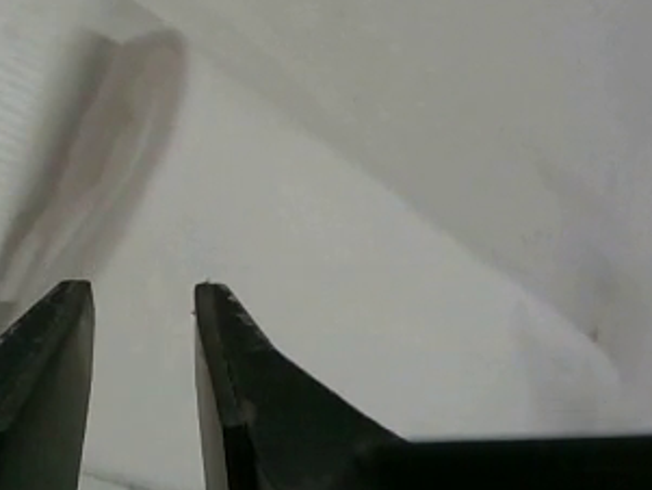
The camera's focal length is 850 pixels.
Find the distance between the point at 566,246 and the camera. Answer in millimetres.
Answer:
457
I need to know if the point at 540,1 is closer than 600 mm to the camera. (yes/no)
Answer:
Yes
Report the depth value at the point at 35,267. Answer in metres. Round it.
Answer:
0.21
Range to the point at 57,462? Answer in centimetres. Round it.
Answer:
11
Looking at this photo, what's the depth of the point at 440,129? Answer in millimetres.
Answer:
349
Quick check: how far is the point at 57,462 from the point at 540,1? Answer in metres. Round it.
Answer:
0.35
